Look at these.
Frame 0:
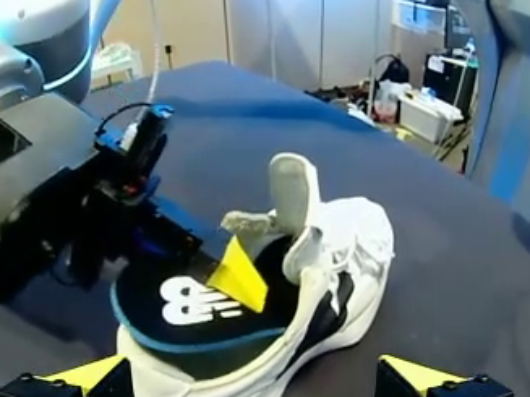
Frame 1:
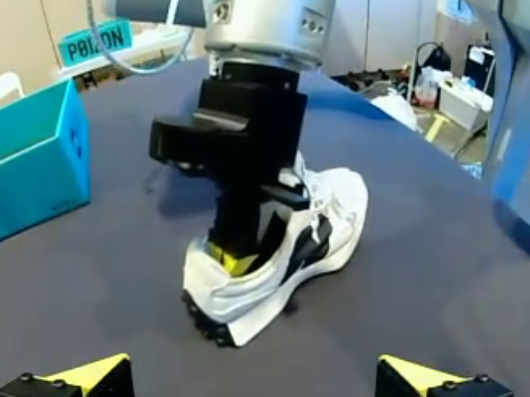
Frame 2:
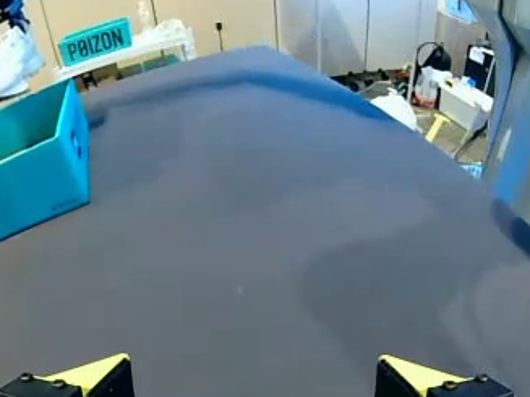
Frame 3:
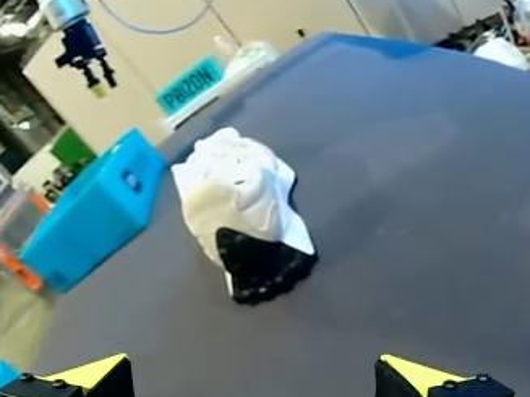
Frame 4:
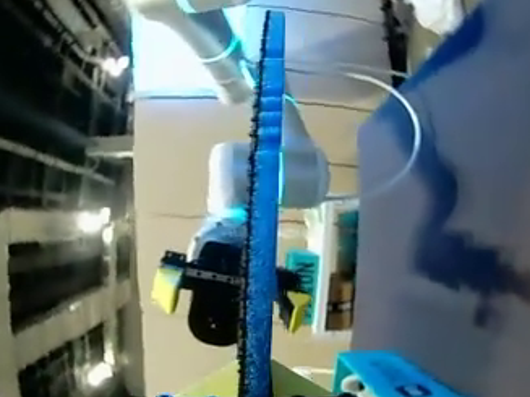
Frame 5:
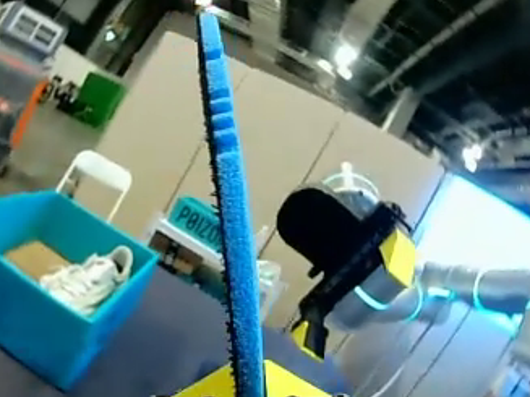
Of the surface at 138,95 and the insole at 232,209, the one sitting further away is the surface at 138,95.
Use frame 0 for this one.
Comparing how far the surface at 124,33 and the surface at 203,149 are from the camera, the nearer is the surface at 203,149.
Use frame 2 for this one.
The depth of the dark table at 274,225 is 48 centimeters.
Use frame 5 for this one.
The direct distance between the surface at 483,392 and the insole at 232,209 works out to 331 centimeters.
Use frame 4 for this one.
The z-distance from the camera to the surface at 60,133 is 501 centimeters.
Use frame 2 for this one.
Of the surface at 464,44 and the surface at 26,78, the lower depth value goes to the surface at 26,78.
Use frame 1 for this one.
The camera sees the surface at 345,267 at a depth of 41 centimeters.
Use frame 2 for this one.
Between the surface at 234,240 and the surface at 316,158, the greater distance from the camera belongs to the surface at 316,158.
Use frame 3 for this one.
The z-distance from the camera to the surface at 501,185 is 24 centimeters.
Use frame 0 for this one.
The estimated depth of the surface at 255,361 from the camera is 17 centimeters.
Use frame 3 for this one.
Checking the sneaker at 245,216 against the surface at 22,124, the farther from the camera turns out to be the surface at 22,124.
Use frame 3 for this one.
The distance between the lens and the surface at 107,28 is 224 centimeters.
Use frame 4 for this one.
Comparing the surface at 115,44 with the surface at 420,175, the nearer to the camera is the surface at 420,175.
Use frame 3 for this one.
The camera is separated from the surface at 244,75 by 187 centimeters.
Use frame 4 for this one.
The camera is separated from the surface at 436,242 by 60 centimeters.
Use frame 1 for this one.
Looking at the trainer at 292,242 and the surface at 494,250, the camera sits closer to the trainer at 292,242.
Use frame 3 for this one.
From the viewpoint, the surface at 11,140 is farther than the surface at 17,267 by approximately 301 centimeters.
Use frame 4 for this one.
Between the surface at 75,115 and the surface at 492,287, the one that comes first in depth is the surface at 492,287.
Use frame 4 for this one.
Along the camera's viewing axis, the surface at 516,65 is 37 centimeters out.
